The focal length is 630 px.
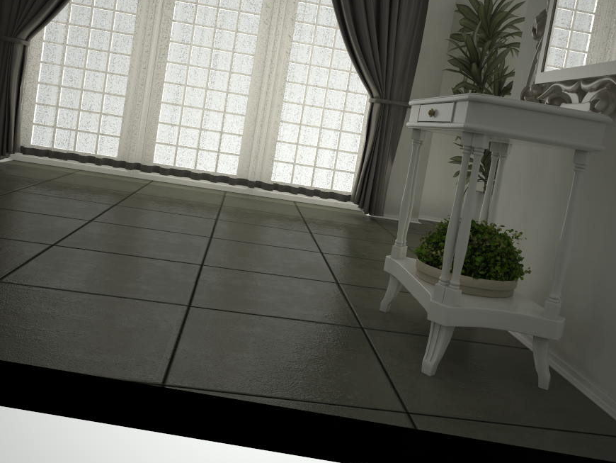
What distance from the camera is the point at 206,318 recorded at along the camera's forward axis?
1993mm

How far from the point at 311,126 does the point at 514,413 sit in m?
3.63

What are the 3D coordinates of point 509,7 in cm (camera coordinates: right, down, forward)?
(175, -194, 529)

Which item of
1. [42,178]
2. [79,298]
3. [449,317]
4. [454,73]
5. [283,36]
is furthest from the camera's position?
[454,73]

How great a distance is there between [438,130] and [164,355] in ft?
3.67

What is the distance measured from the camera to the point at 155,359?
1622 millimetres

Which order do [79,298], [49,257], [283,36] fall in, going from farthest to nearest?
[283,36], [49,257], [79,298]

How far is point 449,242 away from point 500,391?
43 cm

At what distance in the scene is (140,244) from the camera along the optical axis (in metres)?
2.85

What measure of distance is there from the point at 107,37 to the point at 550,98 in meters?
3.66

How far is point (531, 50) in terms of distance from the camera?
100 inches

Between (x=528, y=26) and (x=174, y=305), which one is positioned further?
(x=528, y=26)

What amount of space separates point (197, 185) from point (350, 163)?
1317mm

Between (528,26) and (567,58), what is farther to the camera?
(528,26)

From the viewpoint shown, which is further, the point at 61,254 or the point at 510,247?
the point at 61,254

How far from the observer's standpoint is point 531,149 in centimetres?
245

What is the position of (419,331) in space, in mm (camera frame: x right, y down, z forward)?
(390, 348, 2224)

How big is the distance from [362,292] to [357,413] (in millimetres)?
1153

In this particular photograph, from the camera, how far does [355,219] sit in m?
4.85

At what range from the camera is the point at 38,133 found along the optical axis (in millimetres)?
4782

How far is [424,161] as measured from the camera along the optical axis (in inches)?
203

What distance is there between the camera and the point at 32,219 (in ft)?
9.85

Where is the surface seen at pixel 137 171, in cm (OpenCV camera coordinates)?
(-142, -50, 520)
